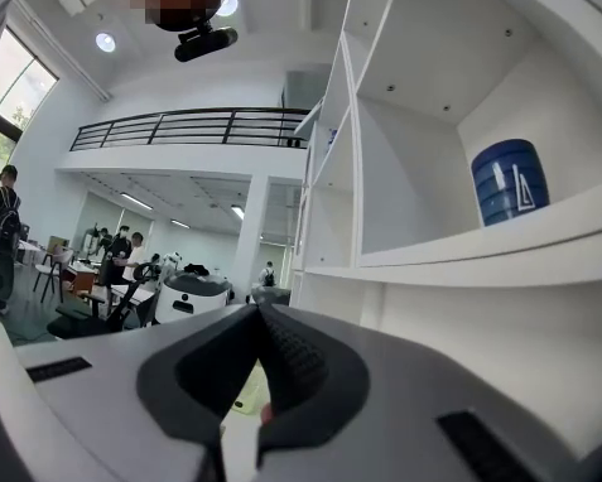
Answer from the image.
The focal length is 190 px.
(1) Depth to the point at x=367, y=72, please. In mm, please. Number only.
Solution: 241
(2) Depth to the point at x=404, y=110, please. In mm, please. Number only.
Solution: 295
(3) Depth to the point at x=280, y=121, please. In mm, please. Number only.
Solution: 2522
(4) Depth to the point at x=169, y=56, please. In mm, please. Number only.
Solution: 2344
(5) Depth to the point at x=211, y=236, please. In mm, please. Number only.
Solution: 5252
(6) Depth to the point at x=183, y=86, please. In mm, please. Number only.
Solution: 2547
